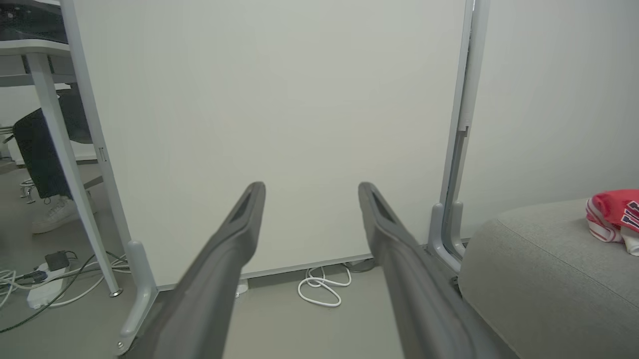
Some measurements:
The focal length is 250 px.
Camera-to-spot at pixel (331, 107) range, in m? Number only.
0.668
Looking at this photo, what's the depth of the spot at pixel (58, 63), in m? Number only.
0.692
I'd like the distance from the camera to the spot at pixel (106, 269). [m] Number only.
0.776
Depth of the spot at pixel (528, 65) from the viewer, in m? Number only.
0.742
